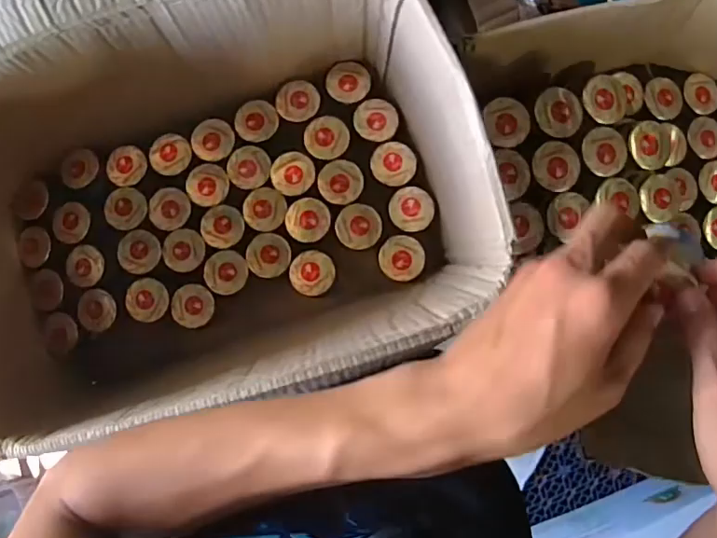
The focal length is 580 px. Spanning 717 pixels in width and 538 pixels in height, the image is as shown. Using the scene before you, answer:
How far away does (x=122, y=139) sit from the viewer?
0.590 metres

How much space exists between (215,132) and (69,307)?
25.4 centimetres

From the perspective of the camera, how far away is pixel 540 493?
4.605 ft

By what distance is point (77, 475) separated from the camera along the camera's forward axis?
27.0 centimetres

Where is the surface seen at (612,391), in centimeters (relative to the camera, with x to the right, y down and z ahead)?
(12.0, 5.5, 24.6)

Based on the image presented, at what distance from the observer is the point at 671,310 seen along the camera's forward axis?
0.890ft

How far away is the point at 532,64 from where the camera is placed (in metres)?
0.521

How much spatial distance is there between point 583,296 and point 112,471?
0.799ft

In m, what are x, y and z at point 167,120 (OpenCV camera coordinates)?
(-0.208, -0.167, 0.596)

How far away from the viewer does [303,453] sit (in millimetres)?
252

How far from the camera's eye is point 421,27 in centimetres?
41.4

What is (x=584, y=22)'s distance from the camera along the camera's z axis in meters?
0.420

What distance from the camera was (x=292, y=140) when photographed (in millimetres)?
613

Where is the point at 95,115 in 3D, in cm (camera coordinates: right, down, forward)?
(-28.0, -17.0, 56.0)
